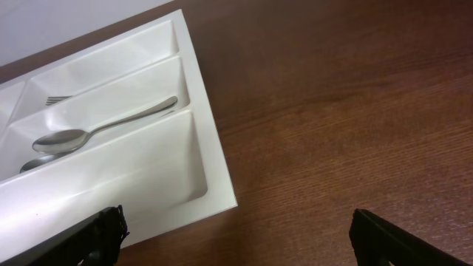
Along the gripper's pointing direction, the spoon seen at column 63, row 141 lies ahead of the fingertips by 202 millimetres.
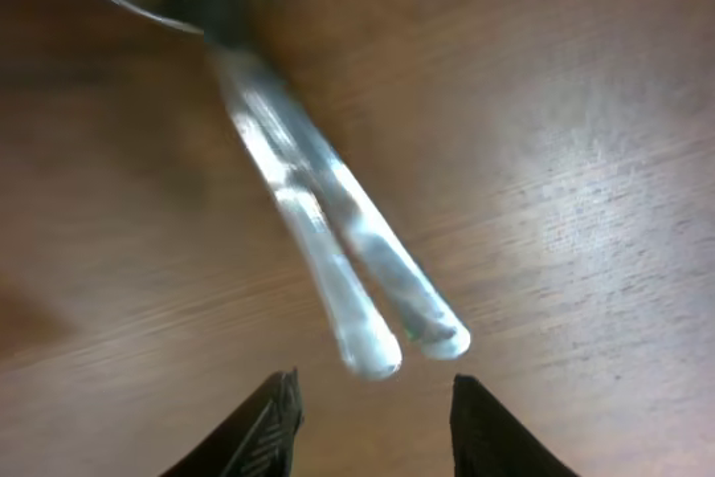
Along the gripper's pointing direction, the metal spoon lies ahead of the fingertips by 41 millimetres.
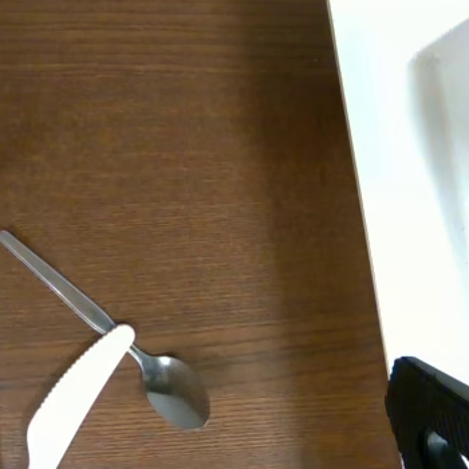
Along the gripper's pointing direction, the metal spoon seen at column 176, row 390 lies ahead of the fingertips by 85 millimetres.
